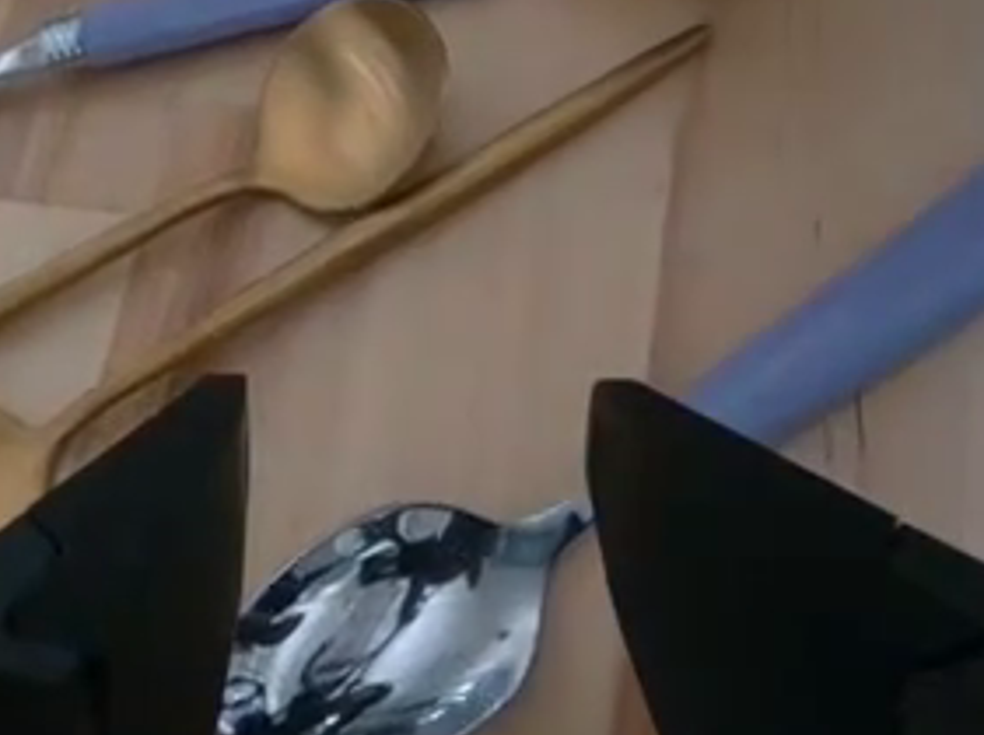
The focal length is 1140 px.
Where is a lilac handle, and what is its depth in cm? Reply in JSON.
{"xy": [929, 281], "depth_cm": 17.8}
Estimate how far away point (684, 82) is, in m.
0.206
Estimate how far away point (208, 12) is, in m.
0.225
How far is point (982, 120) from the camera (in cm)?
19.2
